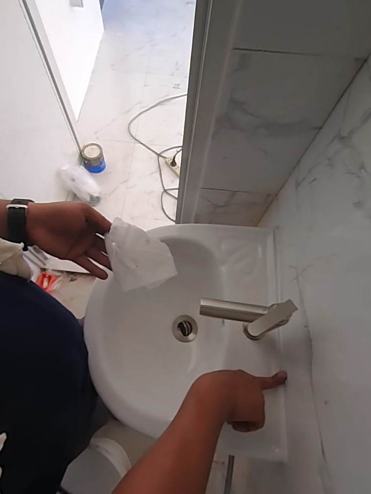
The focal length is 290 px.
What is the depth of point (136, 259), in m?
0.412
